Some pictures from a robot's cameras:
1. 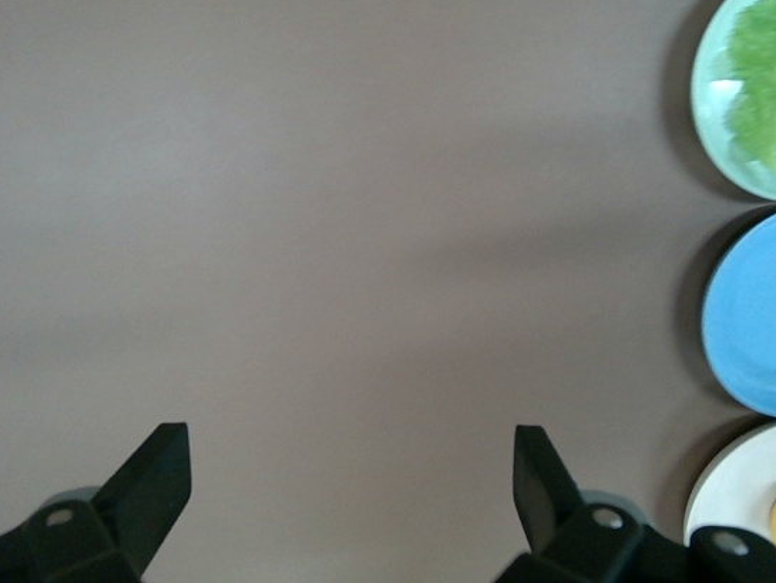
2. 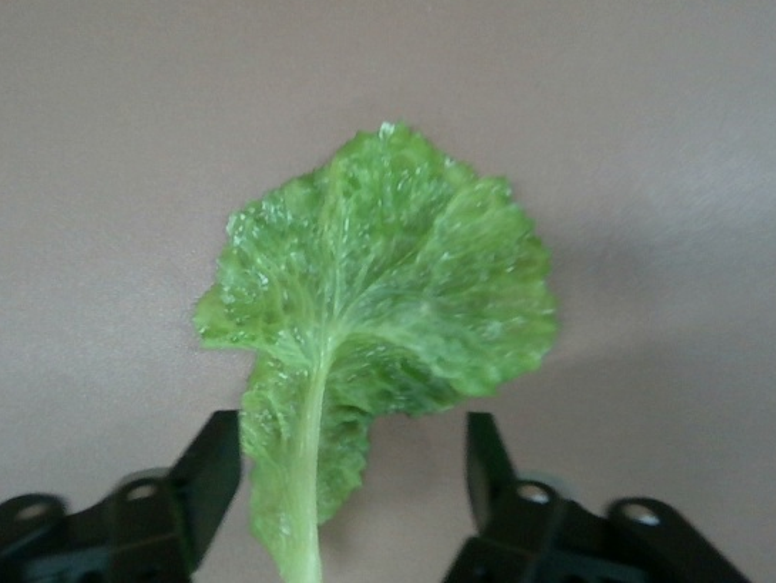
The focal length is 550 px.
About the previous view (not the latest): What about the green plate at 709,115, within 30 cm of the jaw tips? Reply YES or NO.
NO
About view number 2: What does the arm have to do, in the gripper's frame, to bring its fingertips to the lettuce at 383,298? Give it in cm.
right: 0.9; up: 4.0; forward: 4.2
